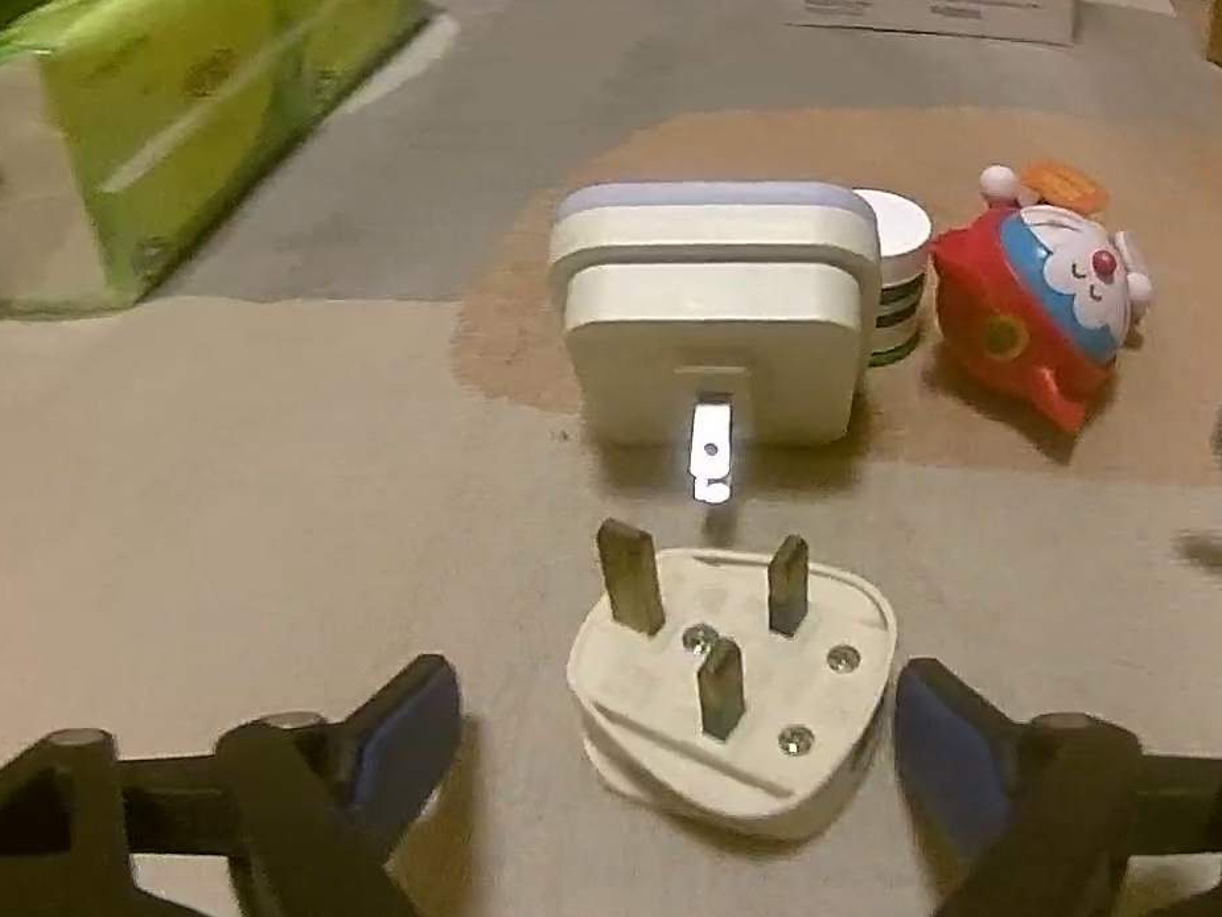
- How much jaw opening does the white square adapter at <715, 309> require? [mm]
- 55mm.
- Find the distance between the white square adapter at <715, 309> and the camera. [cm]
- 17cm.
